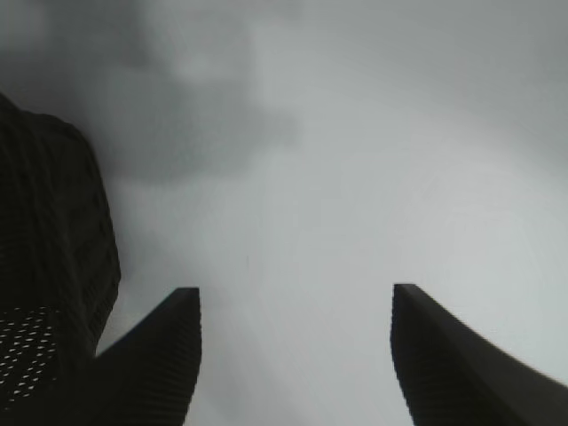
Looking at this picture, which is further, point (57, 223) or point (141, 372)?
point (57, 223)

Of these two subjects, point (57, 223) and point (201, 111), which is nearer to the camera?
point (57, 223)

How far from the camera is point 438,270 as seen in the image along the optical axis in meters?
0.308

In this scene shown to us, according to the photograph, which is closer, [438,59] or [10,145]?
[10,145]

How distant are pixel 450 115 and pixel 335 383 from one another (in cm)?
20.1

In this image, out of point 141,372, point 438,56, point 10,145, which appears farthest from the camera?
point 438,56

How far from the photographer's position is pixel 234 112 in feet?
0.950

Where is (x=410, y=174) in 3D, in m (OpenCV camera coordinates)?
(0.080, -0.019, 0.296)

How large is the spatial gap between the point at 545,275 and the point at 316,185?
16.3 cm

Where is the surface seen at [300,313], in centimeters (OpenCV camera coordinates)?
(0.9, 7.8, 32.0)

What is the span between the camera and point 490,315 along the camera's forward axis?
1.023ft

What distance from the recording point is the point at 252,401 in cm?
33.6

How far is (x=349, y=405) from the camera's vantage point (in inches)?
13.05

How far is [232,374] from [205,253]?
3.72 inches

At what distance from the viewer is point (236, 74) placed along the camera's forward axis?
0.284 metres

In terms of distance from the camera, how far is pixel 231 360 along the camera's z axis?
33.0cm

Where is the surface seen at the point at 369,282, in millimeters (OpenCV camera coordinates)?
(57, 55, 312)

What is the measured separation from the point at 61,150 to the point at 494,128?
0.834 ft

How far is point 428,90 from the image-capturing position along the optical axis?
286 mm

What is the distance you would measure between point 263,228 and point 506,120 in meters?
0.170

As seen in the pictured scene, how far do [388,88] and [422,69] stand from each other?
24 millimetres

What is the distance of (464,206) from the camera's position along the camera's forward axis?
0.299 meters

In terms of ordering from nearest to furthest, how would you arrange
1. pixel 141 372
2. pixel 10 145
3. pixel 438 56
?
pixel 141 372 < pixel 10 145 < pixel 438 56
